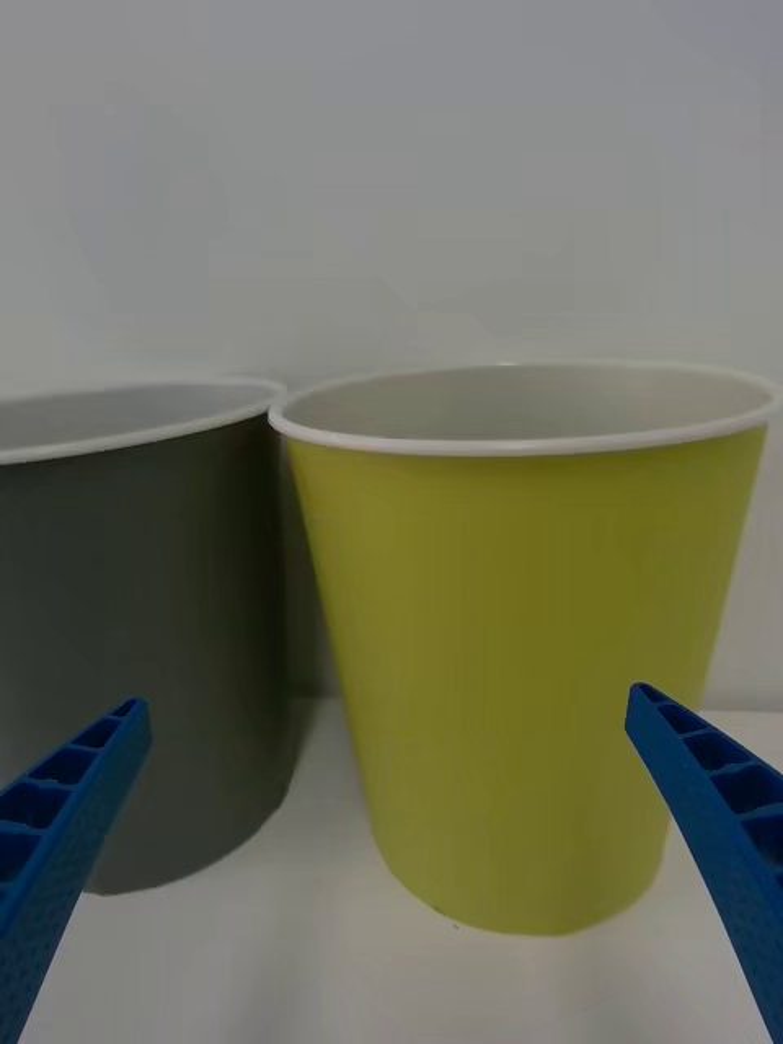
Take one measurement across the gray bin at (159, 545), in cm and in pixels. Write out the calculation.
Physical span ~ 28.8 cm
Edge pixels: (131, 387), (149, 884)
Span in pixels = sqrt((149 - 131)**2 + (884 - 387)**2) = 497 px
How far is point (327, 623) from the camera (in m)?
0.28
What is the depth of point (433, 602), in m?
0.21
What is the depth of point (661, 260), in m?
0.34
